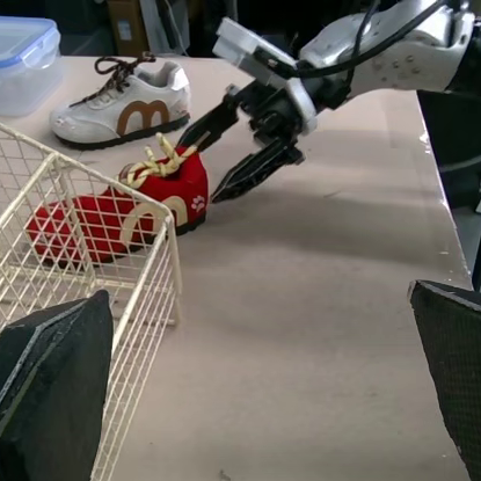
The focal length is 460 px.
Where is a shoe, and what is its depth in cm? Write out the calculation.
Location: (140, 103)
Edges: (52, 115), (188, 81)
Size in pixels = sqrt((188 - 52)^2 + (115 - 81)^2) = 140 px
Physical size ≈ 16.9 cm
Depth = focal length * physical size / size in pixels = 460 * 16.9 / 140 = 55.5 cm
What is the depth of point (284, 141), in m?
0.377
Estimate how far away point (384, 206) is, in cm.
42.7
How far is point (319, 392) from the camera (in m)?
0.302
